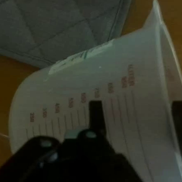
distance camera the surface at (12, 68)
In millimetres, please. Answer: Depth: 309 mm.
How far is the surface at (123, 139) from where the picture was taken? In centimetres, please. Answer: 16.6 cm.
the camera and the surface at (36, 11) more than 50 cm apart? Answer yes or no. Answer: No.
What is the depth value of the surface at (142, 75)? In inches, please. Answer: The depth is 6.3 in.
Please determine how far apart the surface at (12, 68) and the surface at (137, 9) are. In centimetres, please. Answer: It comes to 13.8 cm.
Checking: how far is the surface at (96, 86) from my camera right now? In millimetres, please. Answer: Roughly 174 mm from the viewpoint.
